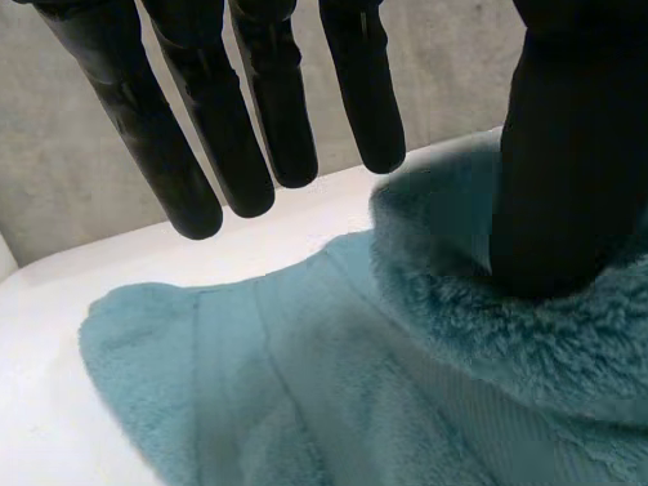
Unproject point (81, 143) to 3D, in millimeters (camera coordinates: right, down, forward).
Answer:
(-303, -124, 651)

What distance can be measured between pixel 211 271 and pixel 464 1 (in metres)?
0.463

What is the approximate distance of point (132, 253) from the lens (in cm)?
58.1

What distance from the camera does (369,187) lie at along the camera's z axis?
0.577 metres

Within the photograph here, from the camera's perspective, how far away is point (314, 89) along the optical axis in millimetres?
652

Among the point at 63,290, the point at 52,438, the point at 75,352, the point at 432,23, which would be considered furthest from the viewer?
the point at 432,23

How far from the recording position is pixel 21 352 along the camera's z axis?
0.390 meters

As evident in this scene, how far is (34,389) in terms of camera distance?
32.5 centimetres

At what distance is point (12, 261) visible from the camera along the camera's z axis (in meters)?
0.664

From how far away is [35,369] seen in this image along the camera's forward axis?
0.354 metres

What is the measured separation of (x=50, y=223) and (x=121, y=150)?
139 millimetres

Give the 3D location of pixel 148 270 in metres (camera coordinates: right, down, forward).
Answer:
(-0.170, 0.027, 0.501)

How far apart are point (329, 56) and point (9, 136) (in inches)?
15.99

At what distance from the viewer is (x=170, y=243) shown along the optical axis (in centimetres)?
57.9

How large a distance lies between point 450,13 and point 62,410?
1.971 feet

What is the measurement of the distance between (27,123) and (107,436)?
1.708 ft

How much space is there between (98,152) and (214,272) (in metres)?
0.313

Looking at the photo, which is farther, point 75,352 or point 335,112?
point 335,112

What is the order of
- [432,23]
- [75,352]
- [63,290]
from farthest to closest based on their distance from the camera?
[432,23] → [63,290] → [75,352]

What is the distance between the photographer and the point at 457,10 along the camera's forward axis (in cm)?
63.5

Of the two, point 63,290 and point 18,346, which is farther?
point 63,290

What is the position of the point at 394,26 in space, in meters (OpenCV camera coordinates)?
(0.089, -0.271, 0.635)

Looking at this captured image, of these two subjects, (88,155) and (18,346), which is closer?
(18,346)
